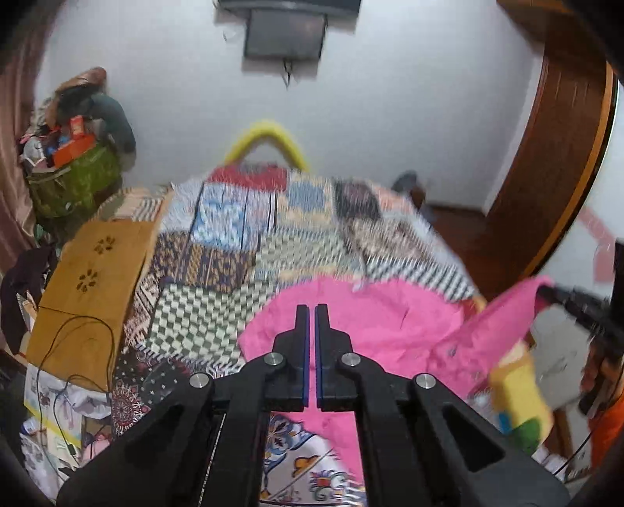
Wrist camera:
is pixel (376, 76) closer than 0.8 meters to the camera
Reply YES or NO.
NO.
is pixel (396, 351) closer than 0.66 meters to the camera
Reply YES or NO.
YES.
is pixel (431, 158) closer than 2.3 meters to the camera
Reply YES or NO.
YES.
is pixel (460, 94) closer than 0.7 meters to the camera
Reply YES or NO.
NO.
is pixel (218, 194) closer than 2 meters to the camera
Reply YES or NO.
YES.
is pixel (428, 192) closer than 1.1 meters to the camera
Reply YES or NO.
NO.
